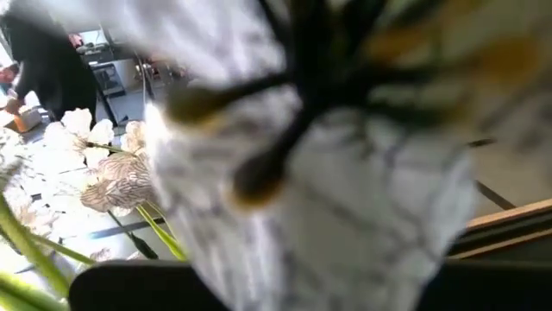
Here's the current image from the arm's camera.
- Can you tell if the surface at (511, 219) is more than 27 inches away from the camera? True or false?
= false
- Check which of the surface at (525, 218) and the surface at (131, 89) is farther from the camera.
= surface at (131, 89)
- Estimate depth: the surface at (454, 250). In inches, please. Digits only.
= 14.0
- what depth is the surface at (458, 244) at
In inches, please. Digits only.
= 14.1
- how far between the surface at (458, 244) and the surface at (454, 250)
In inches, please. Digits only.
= 0.4
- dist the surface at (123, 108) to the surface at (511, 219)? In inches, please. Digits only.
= 146.5
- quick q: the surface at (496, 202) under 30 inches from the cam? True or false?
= false
